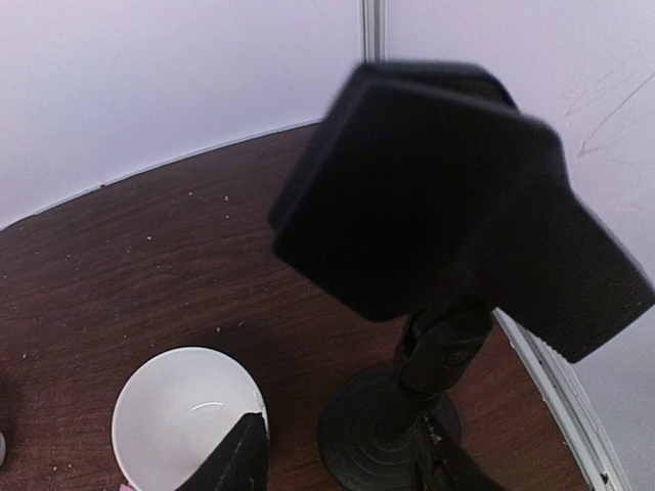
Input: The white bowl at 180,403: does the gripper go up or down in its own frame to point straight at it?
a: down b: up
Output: a: down
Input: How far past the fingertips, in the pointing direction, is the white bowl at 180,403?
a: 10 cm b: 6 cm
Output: a: 10 cm
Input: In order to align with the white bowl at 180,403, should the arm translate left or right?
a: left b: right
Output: a: left
